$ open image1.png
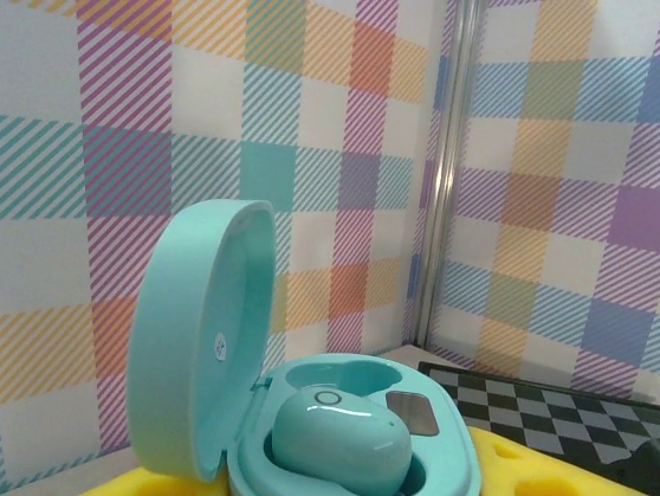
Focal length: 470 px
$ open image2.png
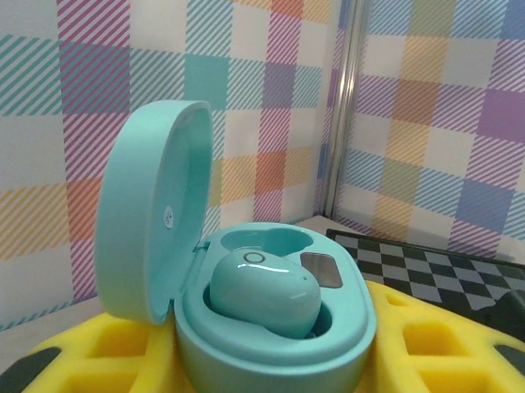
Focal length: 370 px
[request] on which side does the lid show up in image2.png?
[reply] left
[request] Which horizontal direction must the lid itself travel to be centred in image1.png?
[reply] right
